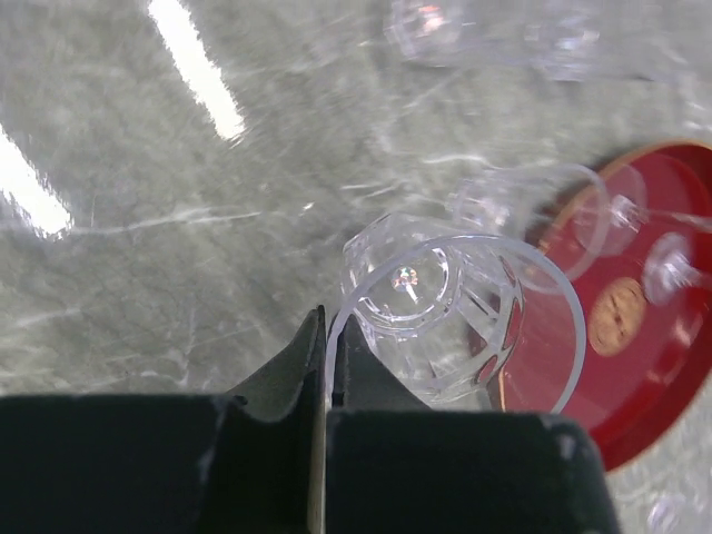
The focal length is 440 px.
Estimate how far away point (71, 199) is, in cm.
19.6
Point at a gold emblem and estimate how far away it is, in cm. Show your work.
Pixel: (619, 308)
Edges: (594, 349), (638, 284)
Size in pixels = √((638 - 594)² + (349 - 284)²) = 78 px
Real size ≈ 7.0 cm
Depth = focal length · real size / size in pixels = 440 · 7.0 / 78 = 39.5 cm
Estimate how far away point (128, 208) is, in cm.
20.6
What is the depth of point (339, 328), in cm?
12.5
